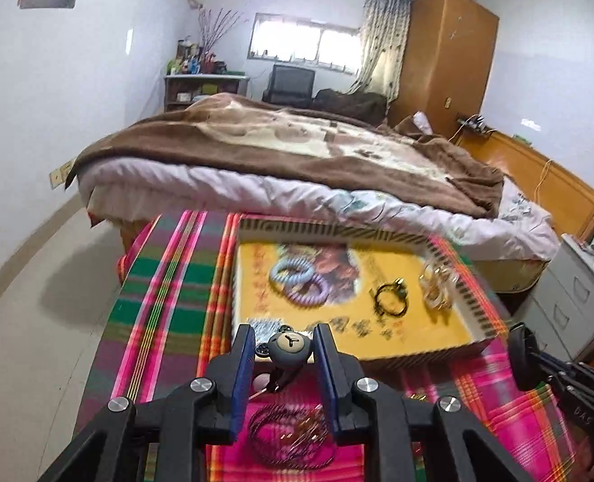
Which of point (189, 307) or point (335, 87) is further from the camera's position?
point (335, 87)

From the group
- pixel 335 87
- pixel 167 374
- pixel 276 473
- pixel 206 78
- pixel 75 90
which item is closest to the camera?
pixel 276 473

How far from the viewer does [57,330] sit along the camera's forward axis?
25.36 inches

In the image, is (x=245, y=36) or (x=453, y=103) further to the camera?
(x=245, y=36)

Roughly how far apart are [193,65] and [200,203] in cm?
222.6

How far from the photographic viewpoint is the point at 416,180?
1.057 meters

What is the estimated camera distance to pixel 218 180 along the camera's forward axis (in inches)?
26.94

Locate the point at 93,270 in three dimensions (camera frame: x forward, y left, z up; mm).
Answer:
(906, 828, -109)

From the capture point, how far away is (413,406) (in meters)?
0.065

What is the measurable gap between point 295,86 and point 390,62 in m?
1.020

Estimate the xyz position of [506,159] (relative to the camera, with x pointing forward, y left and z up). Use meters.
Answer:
(1.458, -1.449, 0.590)

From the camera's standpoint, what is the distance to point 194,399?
0.063 meters

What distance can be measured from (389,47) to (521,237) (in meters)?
2.368

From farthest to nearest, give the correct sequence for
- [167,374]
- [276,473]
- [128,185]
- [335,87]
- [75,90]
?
1. [335,87]
2. [75,90]
3. [128,185]
4. [167,374]
5. [276,473]

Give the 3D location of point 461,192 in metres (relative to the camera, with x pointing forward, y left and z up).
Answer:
(1.104, -0.754, 0.233)

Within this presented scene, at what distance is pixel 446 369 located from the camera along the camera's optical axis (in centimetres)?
26.9

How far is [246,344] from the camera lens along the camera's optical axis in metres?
0.100

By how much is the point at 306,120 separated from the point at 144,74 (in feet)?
4.530

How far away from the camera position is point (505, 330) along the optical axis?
33.7 centimetres

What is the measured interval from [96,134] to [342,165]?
147.5 centimetres

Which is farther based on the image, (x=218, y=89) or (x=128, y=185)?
(x=218, y=89)

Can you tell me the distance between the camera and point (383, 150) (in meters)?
1.354

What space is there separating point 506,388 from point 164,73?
2858 millimetres
